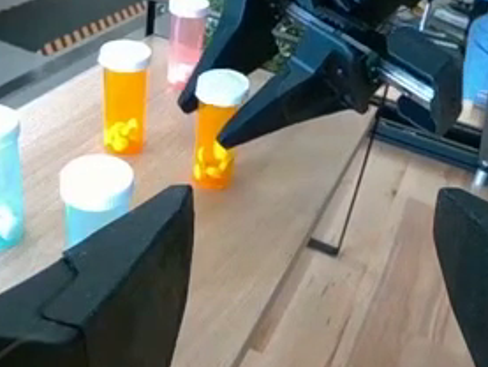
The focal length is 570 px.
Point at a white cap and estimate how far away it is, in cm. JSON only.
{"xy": [96, 179], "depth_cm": 21.4}
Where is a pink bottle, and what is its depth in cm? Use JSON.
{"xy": [189, 6], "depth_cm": 38.5}
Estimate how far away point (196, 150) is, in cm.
31.3
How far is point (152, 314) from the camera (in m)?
0.078
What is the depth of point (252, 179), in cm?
33.0
